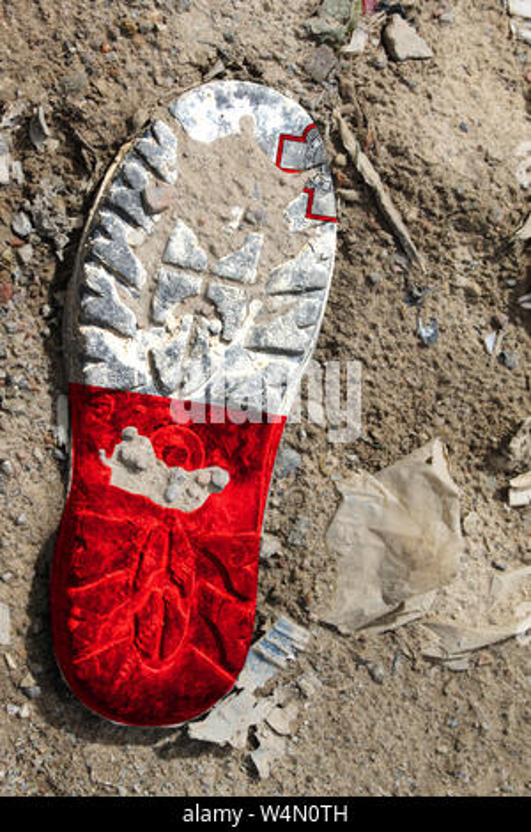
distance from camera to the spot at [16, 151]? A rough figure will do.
23 inches

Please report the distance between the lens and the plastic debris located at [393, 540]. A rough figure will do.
24 inches

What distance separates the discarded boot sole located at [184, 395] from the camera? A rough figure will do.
23 inches

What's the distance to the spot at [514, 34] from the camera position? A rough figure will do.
25 inches

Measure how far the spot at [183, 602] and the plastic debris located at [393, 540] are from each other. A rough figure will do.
4 inches

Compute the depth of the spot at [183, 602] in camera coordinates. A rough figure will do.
23 inches

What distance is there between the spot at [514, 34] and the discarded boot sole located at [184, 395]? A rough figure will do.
9 inches

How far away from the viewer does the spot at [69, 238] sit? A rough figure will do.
24 inches

